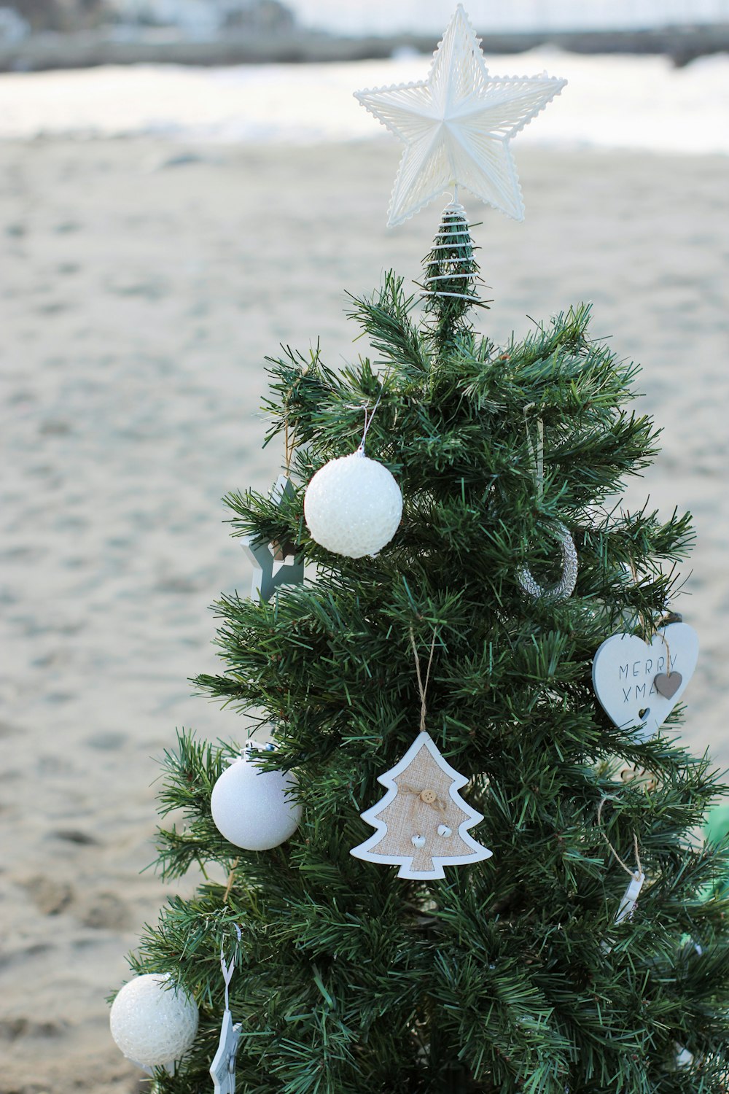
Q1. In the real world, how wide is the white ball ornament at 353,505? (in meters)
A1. 0.073 m

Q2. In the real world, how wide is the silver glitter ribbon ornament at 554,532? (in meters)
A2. 0.042 m

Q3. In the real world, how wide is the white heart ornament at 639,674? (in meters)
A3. 0.091 m

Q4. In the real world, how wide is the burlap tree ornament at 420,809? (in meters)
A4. 0.083 m

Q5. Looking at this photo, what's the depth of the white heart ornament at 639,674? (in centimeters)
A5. 112.6 cm

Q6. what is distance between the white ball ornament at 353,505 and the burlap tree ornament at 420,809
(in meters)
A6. 0.228 m

